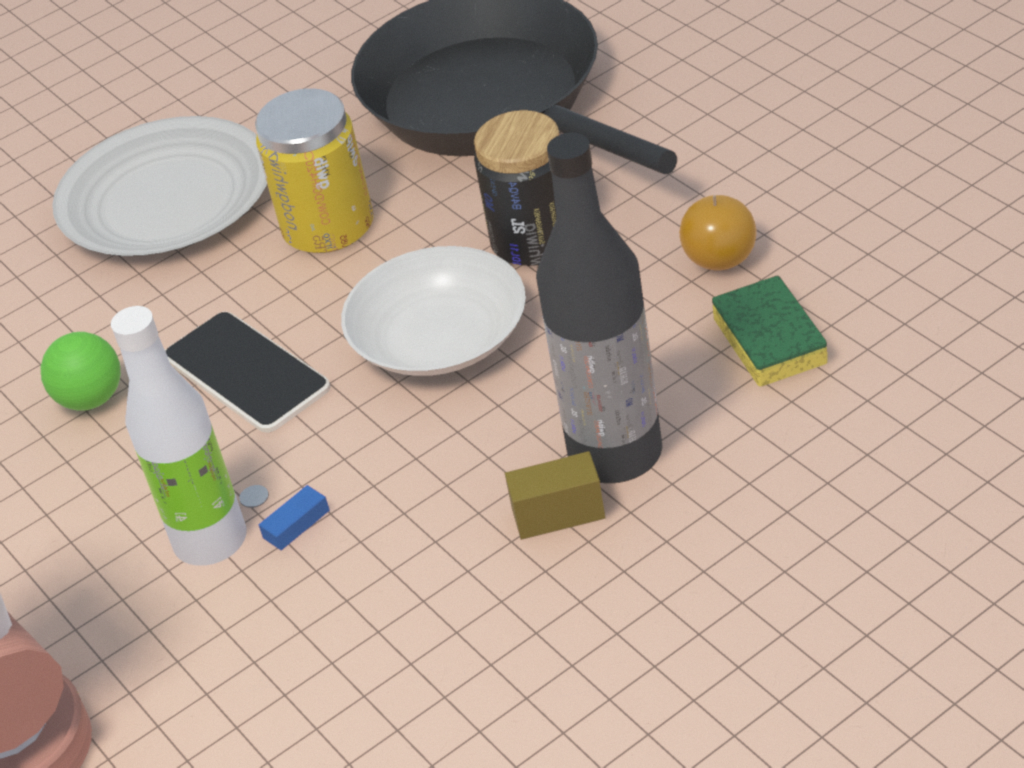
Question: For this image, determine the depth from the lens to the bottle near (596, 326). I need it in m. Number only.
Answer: 1.50

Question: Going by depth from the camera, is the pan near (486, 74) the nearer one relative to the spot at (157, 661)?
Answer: no

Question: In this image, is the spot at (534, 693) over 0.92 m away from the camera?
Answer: yes

